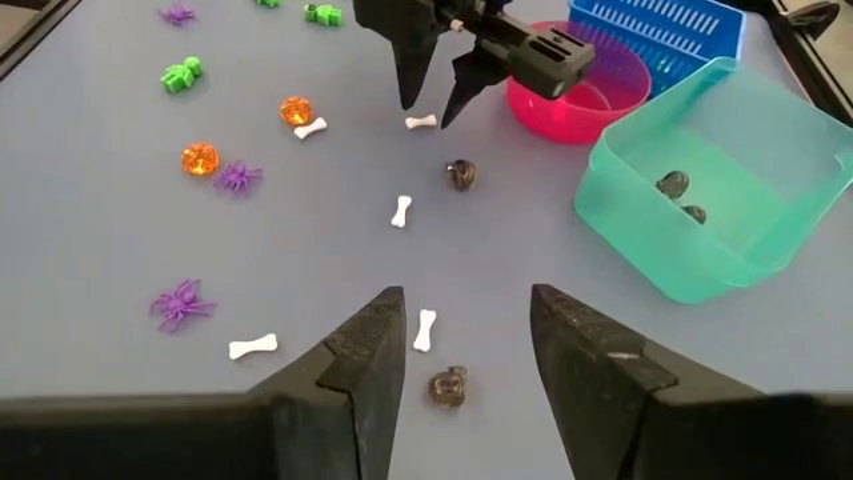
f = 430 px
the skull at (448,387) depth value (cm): 23
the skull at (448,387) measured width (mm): 20
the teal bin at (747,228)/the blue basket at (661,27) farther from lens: blue basket
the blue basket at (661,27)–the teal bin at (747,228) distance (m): 0.24
